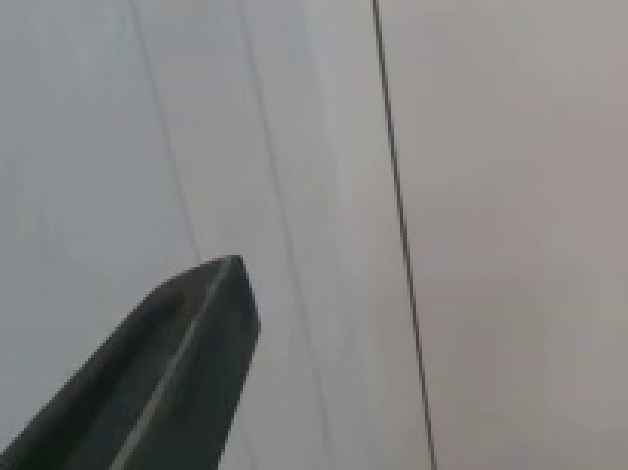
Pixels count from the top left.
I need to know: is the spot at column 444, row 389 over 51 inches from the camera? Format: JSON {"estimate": false}
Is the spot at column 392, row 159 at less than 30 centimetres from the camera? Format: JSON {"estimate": false}
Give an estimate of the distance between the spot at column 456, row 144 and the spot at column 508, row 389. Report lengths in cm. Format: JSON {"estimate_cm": 19.7}
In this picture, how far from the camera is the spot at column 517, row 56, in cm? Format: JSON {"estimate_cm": 59.5}
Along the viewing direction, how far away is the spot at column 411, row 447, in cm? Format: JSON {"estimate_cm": 75.4}
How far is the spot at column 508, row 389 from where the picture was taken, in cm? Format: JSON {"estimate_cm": 71.5}
